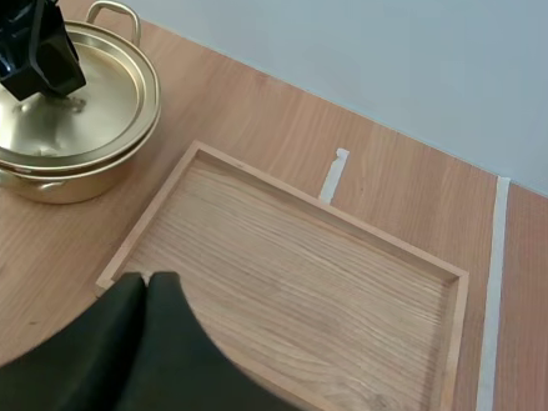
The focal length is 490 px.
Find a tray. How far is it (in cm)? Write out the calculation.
Location: (301, 271)
Opposite edges: (132, 230), (453, 388)
Apparent size = √((453 - 132)² + (388 - 230)²) = 358 px
Physical size ≈ 25.9 cm
Distance from the camera = focal length × physical size / apparent size = 490 × 25.9 / 358 = 35.4 cm
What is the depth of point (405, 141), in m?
0.507
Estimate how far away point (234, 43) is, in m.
0.530
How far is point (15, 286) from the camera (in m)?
0.359
